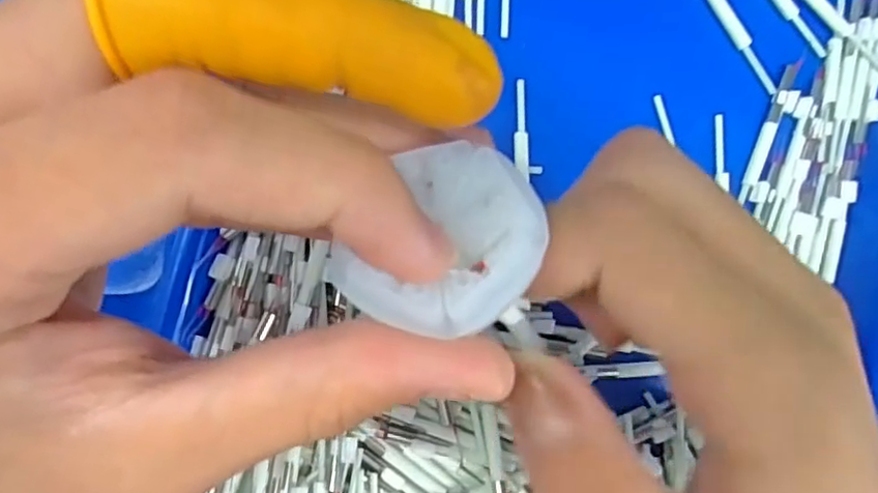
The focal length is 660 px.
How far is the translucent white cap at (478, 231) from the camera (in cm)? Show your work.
Endpoints: (504, 155), (387, 325)
Real size: about 3.7 cm
Apparent size = sqrt((504 - 387)^2 + (325 - 155)^2) = 206 px
Distance = focal length * real size / apparent size = 660 * 3.7 / 206 = 11.9 cm
